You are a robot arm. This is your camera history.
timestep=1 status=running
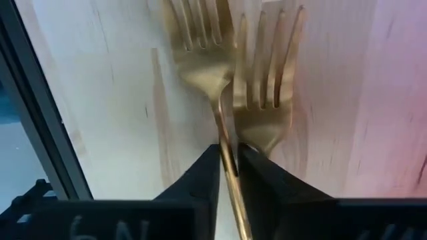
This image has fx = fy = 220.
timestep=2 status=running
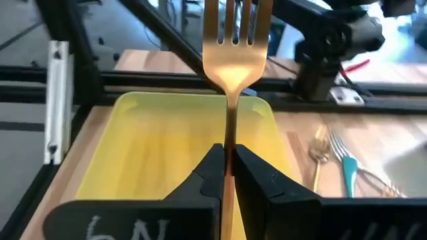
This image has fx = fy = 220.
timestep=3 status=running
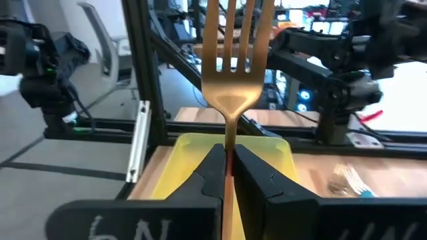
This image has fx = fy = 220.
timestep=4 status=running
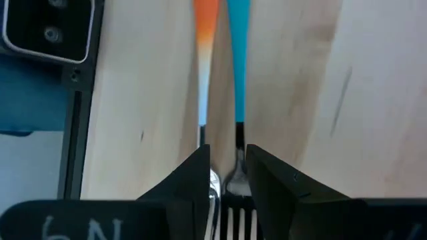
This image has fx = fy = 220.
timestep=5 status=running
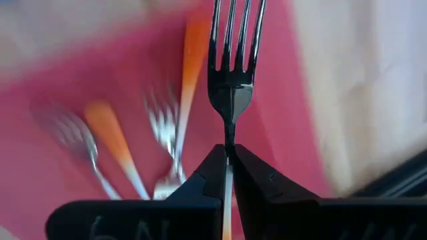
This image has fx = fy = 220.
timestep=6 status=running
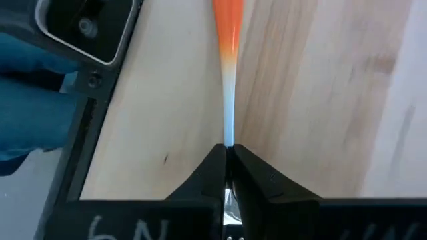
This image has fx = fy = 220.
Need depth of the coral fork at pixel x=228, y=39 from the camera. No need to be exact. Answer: 12 cm.
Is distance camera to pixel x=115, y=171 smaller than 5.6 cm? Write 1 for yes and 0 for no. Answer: 0
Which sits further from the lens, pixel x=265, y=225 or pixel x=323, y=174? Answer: Pixel x=323, y=174.
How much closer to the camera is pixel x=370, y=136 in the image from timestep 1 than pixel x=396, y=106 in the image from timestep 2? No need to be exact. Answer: 27 cm.
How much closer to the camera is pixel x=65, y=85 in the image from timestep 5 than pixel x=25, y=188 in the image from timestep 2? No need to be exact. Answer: 7 cm.
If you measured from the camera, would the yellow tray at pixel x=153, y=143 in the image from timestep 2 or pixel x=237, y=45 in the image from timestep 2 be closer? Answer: Pixel x=237, y=45 in the image from timestep 2.
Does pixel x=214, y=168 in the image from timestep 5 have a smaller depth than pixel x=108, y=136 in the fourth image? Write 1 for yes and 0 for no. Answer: 1
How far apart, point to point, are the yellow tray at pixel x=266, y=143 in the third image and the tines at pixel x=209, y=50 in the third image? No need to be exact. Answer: 30 cm.
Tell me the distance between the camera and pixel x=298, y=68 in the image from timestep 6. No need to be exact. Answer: 12 cm.
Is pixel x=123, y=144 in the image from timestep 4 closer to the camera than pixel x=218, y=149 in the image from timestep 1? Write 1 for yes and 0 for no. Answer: 0
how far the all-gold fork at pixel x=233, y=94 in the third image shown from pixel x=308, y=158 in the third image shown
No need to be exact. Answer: 37 cm.
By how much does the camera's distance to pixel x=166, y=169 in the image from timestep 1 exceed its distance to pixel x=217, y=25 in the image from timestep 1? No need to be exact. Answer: 3 cm.
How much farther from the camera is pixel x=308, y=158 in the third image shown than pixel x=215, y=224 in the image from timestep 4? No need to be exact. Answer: 29 cm.
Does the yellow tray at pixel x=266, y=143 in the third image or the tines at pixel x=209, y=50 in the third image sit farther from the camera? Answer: The yellow tray.
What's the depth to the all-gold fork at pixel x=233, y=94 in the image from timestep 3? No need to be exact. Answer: 10 cm.
